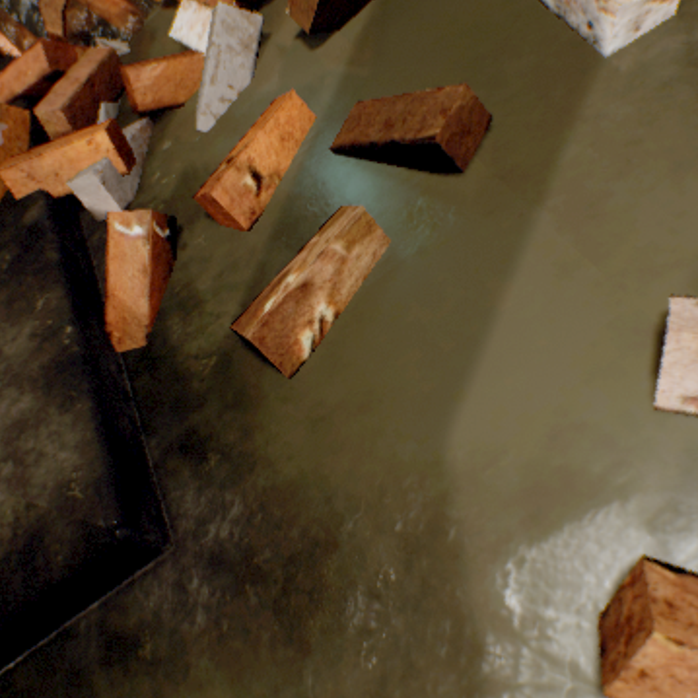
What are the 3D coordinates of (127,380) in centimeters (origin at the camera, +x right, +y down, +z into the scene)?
(-47, 6, 130)

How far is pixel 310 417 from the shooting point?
106 cm

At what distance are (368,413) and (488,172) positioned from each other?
485 mm

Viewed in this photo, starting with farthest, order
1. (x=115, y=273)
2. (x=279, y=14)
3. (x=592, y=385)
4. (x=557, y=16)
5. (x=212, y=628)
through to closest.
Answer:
1. (x=279, y=14)
2. (x=115, y=273)
3. (x=557, y=16)
4. (x=212, y=628)
5. (x=592, y=385)

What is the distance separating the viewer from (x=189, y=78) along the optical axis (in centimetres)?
165

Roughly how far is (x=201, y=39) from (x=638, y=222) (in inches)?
50.2

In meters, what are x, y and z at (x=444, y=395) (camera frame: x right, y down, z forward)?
(0.15, 0.07, 0.97)

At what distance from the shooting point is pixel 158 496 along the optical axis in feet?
3.70

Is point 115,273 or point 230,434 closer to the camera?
point 230,434

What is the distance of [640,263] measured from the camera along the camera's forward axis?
0.93 meters

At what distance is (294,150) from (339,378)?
1.93 feet

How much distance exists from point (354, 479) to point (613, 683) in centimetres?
44

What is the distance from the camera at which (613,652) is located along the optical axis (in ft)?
2.21

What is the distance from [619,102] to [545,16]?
29 cm

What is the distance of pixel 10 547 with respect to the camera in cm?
105

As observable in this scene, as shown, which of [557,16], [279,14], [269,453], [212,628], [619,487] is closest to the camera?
[619,487]

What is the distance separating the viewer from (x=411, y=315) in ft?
3.47

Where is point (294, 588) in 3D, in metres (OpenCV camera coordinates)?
(-0.08, 0.36, 0.94)

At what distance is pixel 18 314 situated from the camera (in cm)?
135

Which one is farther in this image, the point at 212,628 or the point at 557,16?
the point at 557,16

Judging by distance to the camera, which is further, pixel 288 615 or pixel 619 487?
pixel 288 615

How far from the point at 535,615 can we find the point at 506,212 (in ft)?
2.05

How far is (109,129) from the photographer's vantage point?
1.51 m
